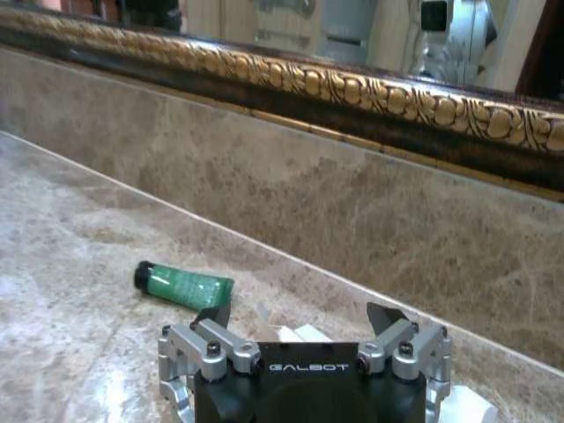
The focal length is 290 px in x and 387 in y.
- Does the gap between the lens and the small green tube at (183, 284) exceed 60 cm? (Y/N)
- N
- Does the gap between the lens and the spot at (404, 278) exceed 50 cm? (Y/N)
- N
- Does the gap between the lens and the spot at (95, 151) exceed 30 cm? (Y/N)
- Y
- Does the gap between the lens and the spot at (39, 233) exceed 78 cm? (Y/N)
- N
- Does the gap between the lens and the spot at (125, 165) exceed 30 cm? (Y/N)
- Y
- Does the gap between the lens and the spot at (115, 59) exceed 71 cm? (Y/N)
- N
